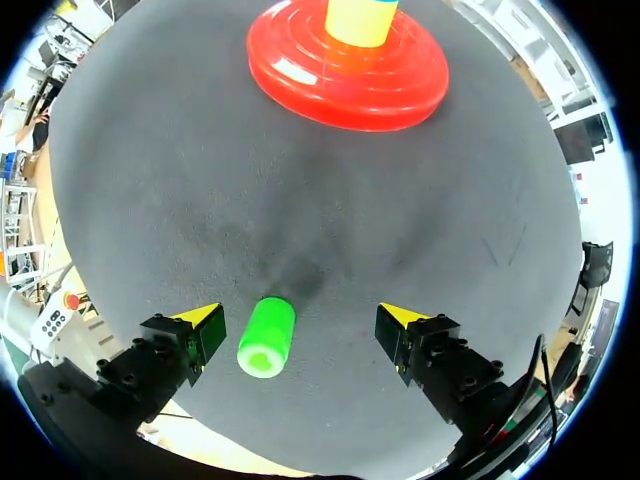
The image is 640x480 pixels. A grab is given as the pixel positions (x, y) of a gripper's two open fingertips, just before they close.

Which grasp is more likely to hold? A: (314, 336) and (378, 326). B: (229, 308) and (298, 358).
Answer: B

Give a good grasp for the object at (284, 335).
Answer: [[231, 312], [309, 343]]

